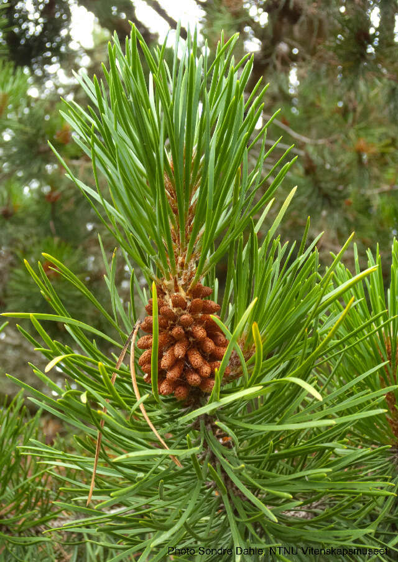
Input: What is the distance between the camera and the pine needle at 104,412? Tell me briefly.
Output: From where the picture was taken, the pine needle at 104,412 is about 0.235 m away.
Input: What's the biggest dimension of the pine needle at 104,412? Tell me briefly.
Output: Tip to tip, the pine needle at 104,412 measures about 0.062 m.
